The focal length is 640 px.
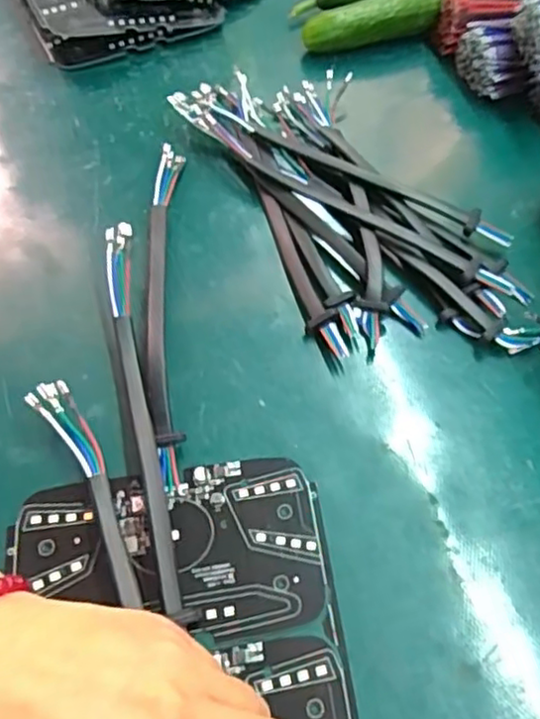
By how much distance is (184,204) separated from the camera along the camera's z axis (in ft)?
1.309

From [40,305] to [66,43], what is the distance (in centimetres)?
22.4

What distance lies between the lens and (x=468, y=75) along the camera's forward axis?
457mm

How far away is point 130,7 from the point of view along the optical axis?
18.45 inches

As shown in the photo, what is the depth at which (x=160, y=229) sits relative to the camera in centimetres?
37.8

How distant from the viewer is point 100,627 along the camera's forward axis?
0.227m

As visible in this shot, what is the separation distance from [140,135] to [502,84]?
253 mm

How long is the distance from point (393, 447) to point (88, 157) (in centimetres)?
26.6

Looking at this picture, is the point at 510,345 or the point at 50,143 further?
the point at 50,143

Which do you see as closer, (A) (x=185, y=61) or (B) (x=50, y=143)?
(B) (x=50, y=143)

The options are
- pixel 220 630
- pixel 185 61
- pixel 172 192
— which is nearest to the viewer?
pixel 220 630

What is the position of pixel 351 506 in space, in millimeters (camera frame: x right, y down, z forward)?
(39, 69, 303)

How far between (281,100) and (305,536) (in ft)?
0.958

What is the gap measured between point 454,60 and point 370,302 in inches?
9.78

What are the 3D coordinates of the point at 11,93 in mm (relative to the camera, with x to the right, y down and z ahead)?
(-176, -182, 449)

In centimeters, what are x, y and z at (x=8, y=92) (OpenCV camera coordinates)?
(-17.8, -18.3, 45.0)

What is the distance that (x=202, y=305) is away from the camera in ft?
1.179

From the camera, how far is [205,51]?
19.18 inches

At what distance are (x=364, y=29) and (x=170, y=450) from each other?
35.2 cm

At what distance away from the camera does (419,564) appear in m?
0.289

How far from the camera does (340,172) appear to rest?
15.65 inches

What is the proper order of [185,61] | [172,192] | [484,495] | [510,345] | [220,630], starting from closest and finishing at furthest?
[220,630], [484,495], [510,345], [172,192], [185,61]
